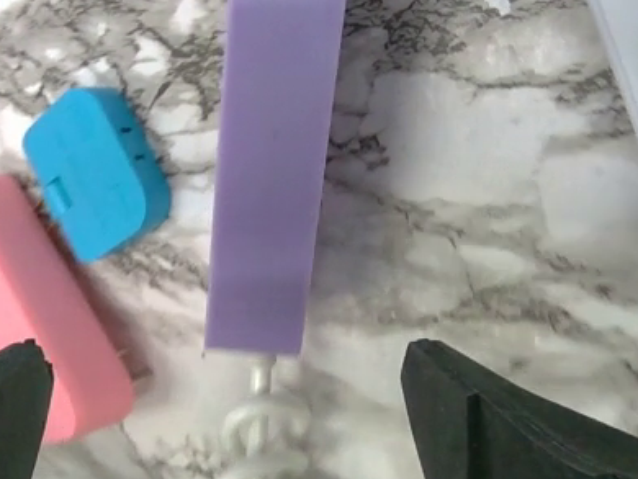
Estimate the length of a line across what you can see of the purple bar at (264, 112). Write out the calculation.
Real size ≈ 3.1 cm
Edges: (221, 109), (331, 117)
Apparent size = √((331 − 221)² + (117 − 109)²) = 110 px
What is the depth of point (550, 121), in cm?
18.6
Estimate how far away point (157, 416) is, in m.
0.305
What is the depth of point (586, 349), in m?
0.197
